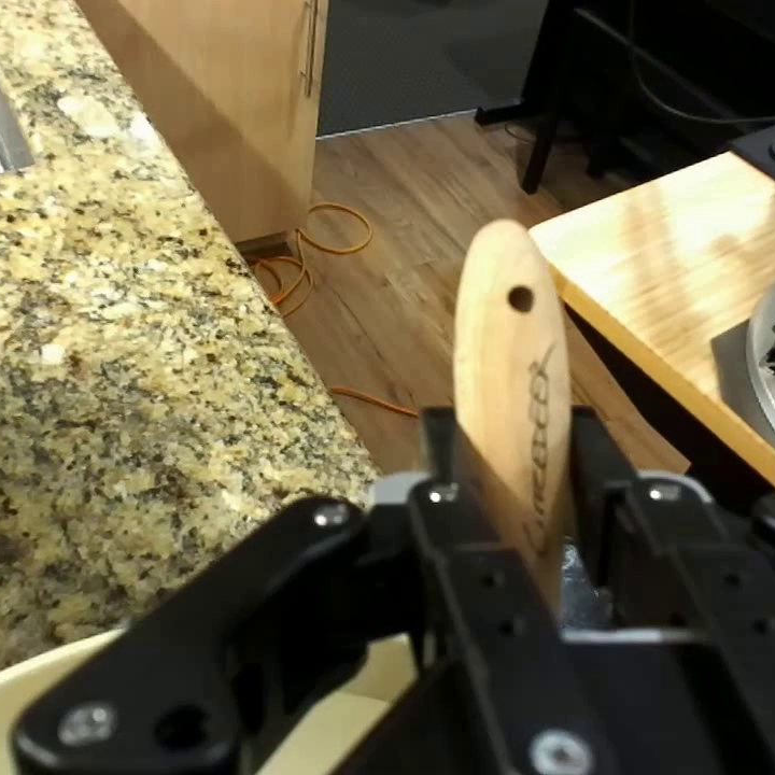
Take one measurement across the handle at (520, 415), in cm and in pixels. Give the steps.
Real size ≈ 2.2 cm
Endpoints: (456, 418), (571, 414)
Size in the image = √((571 - 456)² + (418 - 414)²) = 115 px
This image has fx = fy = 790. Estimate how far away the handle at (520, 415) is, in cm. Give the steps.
Distance = focal length × real size / size in the image = 790 × 2.2 / 115 = 15.1 cm
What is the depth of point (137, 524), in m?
0.37
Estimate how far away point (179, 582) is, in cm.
35.6
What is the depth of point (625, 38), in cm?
177.7
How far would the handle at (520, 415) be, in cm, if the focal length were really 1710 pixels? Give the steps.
Distance = focal length × real size / size in the image = 1710 × 2.2 / 115 = 32.7 cm
